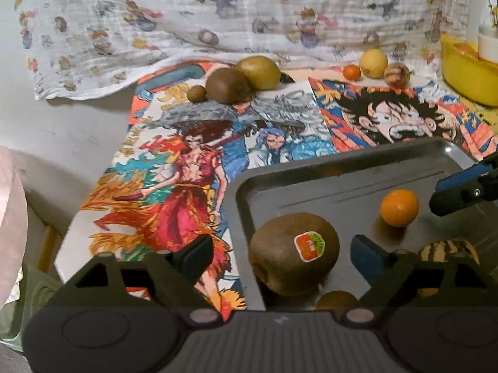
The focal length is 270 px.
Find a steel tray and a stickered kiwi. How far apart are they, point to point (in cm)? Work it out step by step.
Steel tray: at (351, 154), depth ≈ 28.2 cm
Stickered kiwi: at (294, 253), depth ≈ 15.7 cm
Difference across the image ≈ 9.7 cm
Depth difference = 28.2 − 15.7 = 12.5 cm
Total distance = √(difference across the image² + depth difference²) = √(9.7² + 12.5²) = 15.8 cm
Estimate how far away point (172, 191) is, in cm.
23.9
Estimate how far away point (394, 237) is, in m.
0.22
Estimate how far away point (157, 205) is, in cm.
22.5
